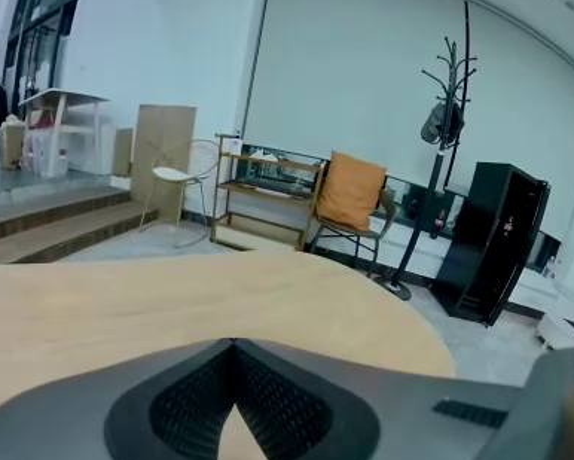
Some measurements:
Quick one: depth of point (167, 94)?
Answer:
159.1 cm
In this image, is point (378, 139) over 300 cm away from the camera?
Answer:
nope
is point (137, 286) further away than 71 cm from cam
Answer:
nope
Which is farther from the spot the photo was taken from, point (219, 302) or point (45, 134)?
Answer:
point (45, 134)
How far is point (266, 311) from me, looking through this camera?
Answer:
36.7 cm
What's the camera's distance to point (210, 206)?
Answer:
183.0 cm
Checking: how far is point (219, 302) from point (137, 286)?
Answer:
14.4 cm
